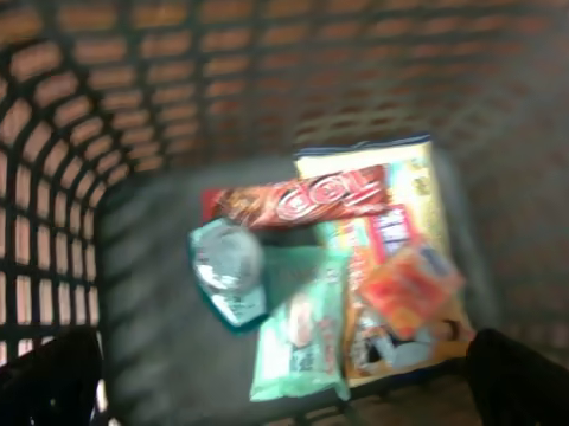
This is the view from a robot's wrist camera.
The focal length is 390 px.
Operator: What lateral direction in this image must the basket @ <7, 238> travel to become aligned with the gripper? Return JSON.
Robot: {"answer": "right"}
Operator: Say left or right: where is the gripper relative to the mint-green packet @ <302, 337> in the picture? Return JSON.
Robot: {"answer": "left"}
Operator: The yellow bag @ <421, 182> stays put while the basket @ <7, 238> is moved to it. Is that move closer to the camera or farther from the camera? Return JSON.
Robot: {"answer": "farther"}
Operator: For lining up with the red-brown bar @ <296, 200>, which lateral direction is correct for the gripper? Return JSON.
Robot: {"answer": "right"}
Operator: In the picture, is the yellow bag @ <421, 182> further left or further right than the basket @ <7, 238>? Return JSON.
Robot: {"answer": "right"}
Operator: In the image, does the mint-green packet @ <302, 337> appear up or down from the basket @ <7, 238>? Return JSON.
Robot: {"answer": "down"}
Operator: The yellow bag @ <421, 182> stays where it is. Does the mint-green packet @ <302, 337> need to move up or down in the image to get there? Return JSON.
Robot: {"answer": "up"}
